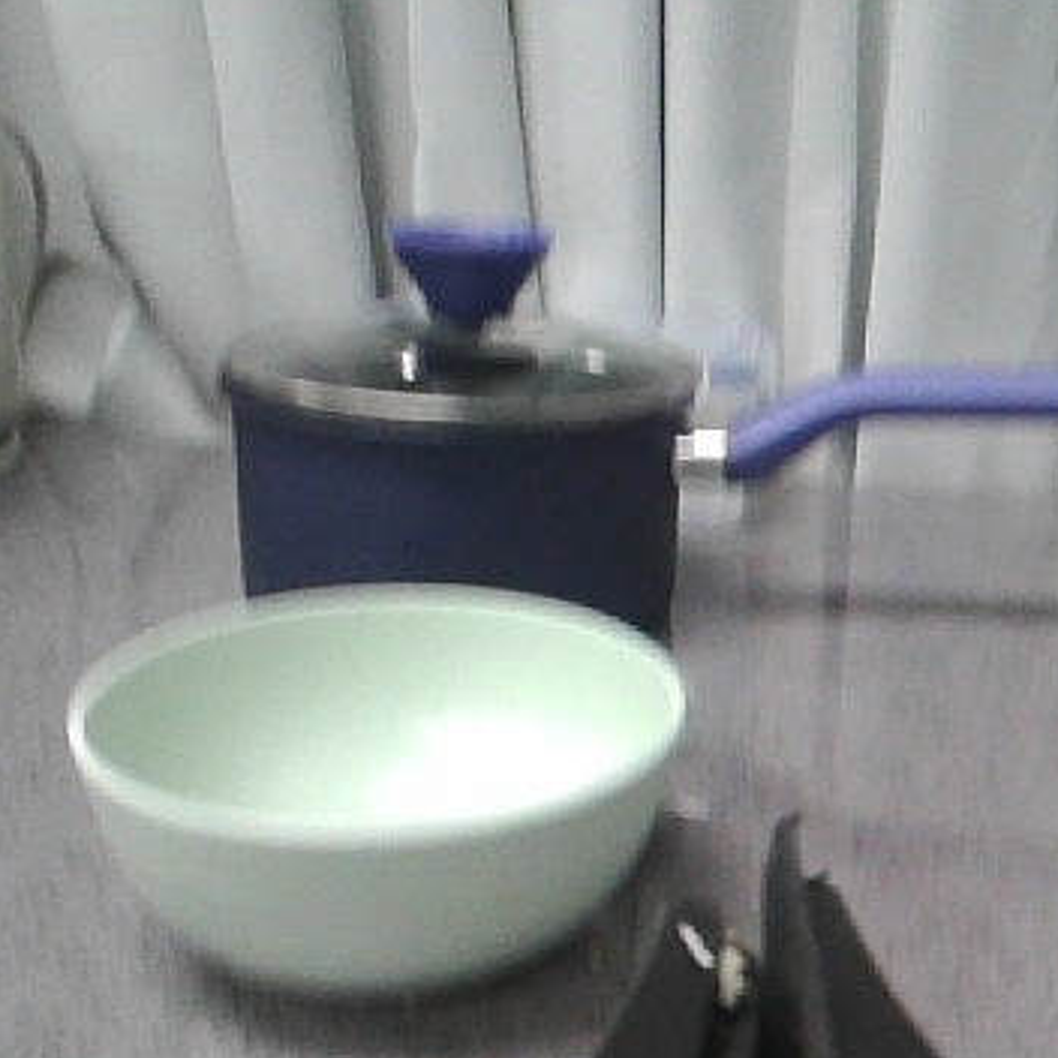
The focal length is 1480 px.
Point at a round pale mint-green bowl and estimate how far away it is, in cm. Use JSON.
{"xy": [365, 788], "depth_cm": 39.2}
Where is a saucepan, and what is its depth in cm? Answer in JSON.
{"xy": [458, 443], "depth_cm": 46.0}
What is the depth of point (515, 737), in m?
0.40
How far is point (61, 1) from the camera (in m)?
0.74
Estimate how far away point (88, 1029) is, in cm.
30.9
